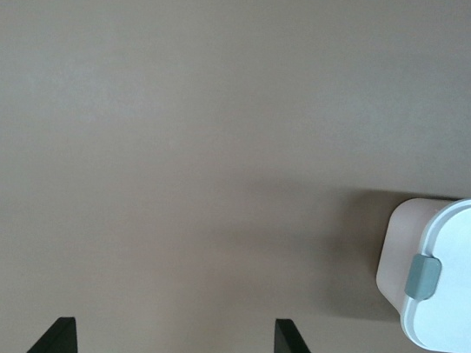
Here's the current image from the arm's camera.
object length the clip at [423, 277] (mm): 67
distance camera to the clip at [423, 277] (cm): 47.3
